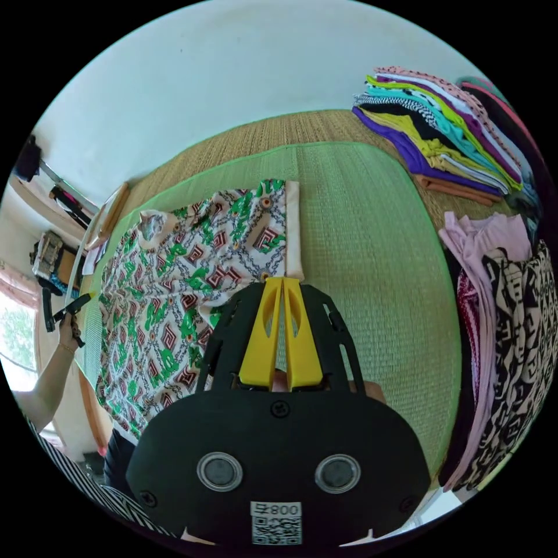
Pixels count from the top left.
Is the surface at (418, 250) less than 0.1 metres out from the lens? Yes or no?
No

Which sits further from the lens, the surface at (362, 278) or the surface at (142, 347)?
surface at (142, 347)

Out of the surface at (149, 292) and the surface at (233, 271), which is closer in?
surface at (233, 271)

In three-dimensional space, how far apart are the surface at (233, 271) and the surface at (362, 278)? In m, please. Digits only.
0.192

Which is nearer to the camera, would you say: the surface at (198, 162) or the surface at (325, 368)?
surface at (325, 368)

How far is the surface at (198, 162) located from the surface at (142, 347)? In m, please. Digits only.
0.582

